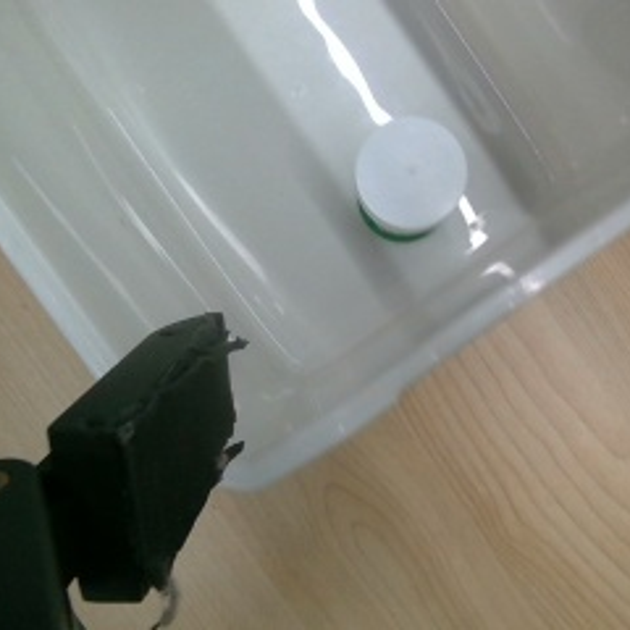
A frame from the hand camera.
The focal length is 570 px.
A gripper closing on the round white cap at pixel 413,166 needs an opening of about 1.5 inches.
